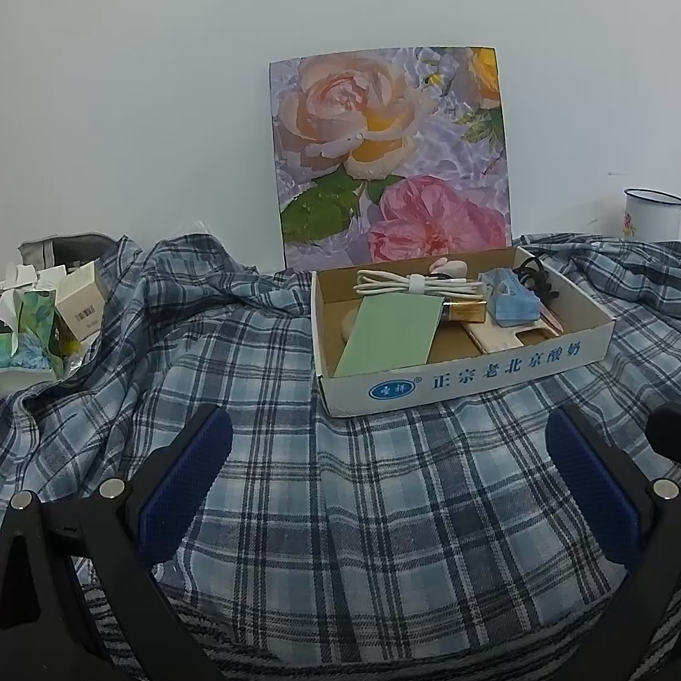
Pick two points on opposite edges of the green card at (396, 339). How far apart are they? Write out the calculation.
Actual size: about 6.5 cm
Edges: (353, 326), (429, 349)
Size in the image = sqrt((429 - 353)^2 + (349 - 326)^2) = 79 px
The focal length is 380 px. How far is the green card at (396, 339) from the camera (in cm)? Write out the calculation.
Depth = focal length * actual size / size in the image = 380 * 6.5 / 79 = 31.3 cm
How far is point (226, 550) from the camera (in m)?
0.16
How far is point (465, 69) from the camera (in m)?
0.42
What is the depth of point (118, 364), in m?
0.26
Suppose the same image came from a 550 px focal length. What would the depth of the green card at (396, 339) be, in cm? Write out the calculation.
Depth = focal length * actual size / size in the image = 550 * 6.5 / 79 = 45.3 cm
